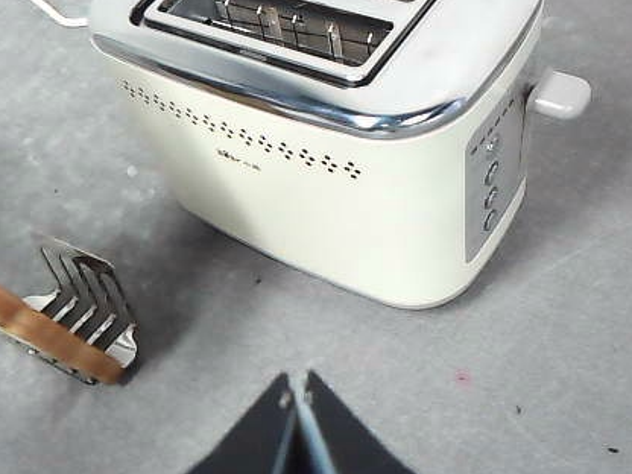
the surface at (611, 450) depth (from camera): 387 millimetres
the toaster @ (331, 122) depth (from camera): 328 millimetres
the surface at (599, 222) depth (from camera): 478 millimetres
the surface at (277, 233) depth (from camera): 453 millimetres
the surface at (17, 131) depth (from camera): 652 millimetres
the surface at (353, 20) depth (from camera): 365 millimetres
